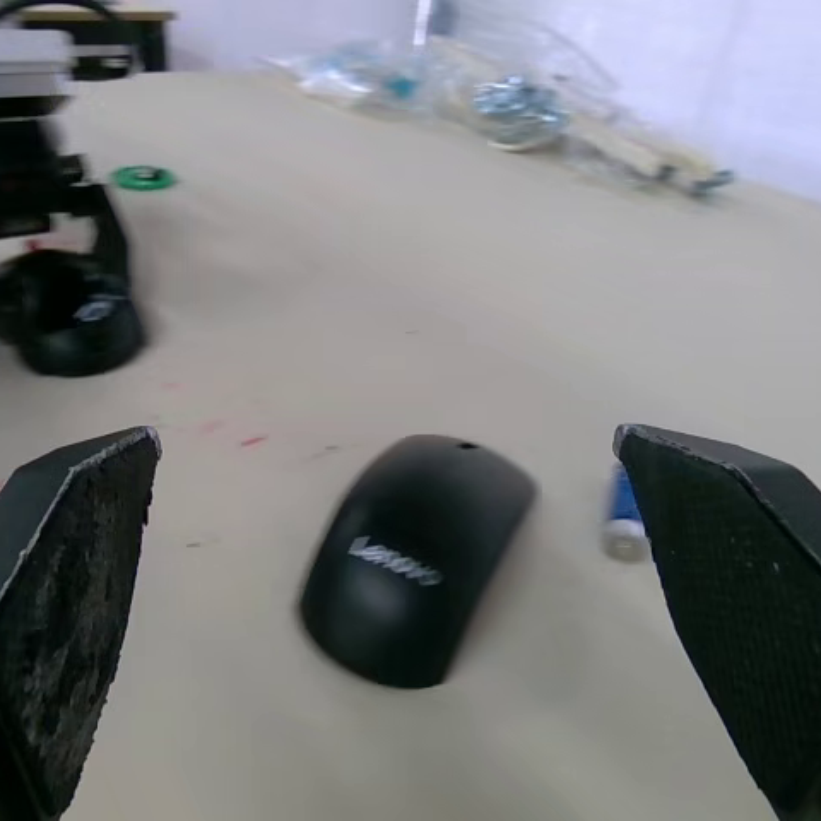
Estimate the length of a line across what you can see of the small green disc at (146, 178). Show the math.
Actual size ≈ 4.8 cm
Endpoints: (112, 178), (175, 178)
Size in pixels = 175 − 112 = 63 px
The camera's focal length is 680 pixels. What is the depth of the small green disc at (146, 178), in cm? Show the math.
Depth = focal length × actual size / size in pixels = 680 × 4.8 / 63 = 51.8 cm
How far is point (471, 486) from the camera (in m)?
0.223
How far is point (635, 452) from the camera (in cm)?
9.9
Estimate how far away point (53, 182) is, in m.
0.321
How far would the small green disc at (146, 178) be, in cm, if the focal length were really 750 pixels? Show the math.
Depth = focal length × actual size / size in pixels = 750 × 4.8 / 63 = 57.1 cm
